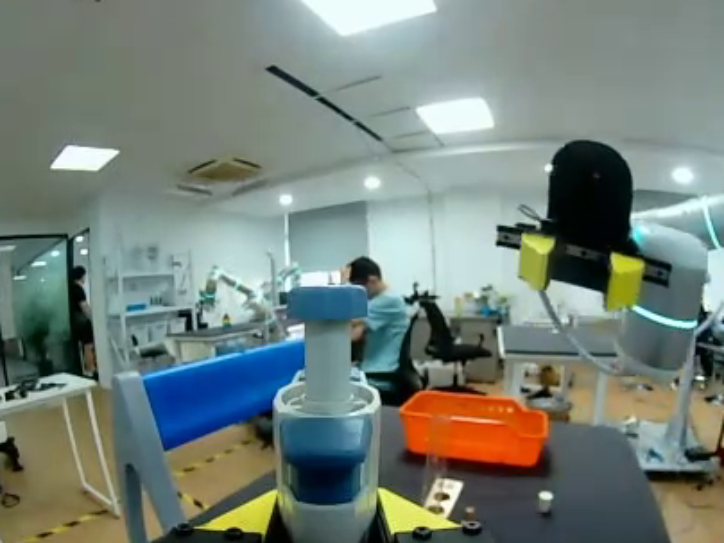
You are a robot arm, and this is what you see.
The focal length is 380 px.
In this image, the depth of the point at (x=144, y=51) is roughly 1.77 meters.
A string stretched from the point at (x=629, y=484) to the point at (x=529, y=117) would measure 3.40 meters.
Seen from the camera, the point at (x=565, y=244) lies at a depth of 0.25 meters.
The point at (x=629, y=484) lies at roughly 0.47 meters from the camera.
The camera's distance to the point at (x=439, y=33) comes out to 2.00 meters.
From where the picture was taken, the point at (x=124, y=267) is about 4.23 meters away.
The camera's distance to the point at (x=529, y=117) comes out to 3.12 meters.
Measured point to point, the point at (x=124, y=267) and the point at (x=144, y=51) are 3.29 meters apart.
